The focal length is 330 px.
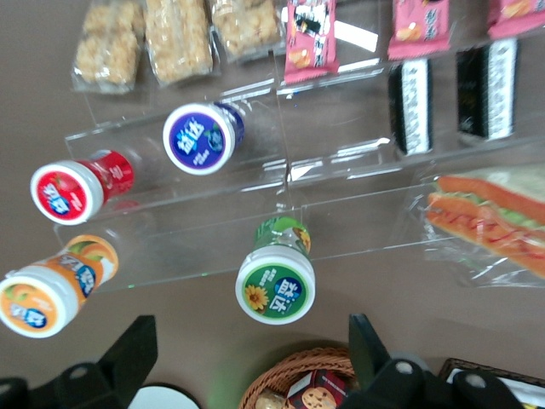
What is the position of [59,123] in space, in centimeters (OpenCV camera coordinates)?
(-28.9, -10.8, 43.2)

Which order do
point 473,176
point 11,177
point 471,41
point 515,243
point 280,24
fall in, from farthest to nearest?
point 11,177
point 471,41
point 280,24
point 473,176
point 515,243

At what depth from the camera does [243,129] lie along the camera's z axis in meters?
0.335

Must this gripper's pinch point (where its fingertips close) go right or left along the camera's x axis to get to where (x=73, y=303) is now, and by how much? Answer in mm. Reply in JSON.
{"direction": "left", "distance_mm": 145}

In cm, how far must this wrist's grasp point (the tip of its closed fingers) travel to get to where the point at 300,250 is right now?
9.1

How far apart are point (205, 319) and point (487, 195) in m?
0.425

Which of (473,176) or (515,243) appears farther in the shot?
(473,176)

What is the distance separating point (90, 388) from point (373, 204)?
0.389 m

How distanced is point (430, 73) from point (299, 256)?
17.5 centimetres

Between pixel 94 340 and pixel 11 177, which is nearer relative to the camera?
pixel 11 177

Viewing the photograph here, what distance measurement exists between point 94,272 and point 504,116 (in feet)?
1.191

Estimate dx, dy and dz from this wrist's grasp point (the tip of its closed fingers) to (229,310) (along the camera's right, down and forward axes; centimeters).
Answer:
(-6.2, 10.8, 34.7)

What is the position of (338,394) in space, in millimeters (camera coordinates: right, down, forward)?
(83, 255, 437)

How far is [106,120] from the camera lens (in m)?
0.425

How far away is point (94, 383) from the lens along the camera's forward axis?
0.091 m

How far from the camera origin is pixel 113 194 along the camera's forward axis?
316 millimetres

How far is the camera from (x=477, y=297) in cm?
46.4

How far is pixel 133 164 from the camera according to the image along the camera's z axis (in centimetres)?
36.4

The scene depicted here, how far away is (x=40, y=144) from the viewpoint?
17.43 inches

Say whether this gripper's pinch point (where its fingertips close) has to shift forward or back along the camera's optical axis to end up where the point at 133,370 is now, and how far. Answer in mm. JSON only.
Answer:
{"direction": "back", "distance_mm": 39}

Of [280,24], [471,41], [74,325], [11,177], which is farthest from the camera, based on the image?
[74,325]

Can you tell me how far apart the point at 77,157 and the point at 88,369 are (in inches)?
16.69

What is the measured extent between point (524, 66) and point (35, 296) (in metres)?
0.493

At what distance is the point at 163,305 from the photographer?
50.8 centimetres

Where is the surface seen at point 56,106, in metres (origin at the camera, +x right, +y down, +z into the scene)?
(-0.288, -0.129, 0.425)

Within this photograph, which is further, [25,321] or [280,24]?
[280,24]

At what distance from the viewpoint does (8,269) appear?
51.0 cm
